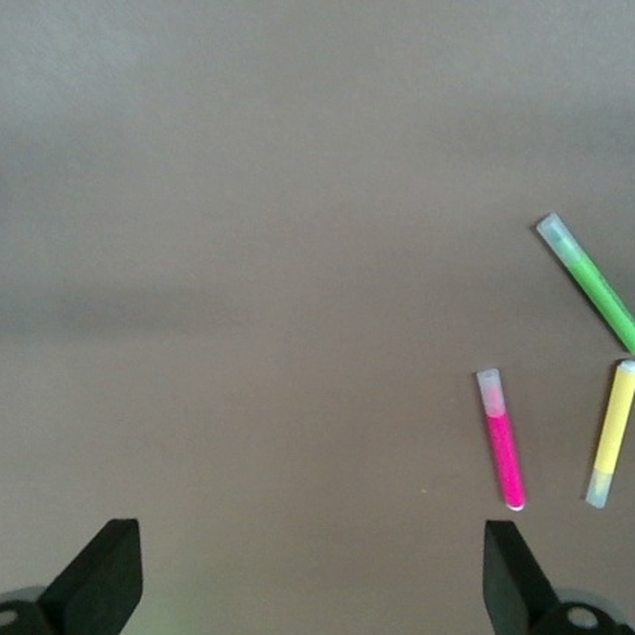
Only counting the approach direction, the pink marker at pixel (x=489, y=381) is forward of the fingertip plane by 10.8 in.
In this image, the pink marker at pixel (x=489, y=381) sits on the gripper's right.
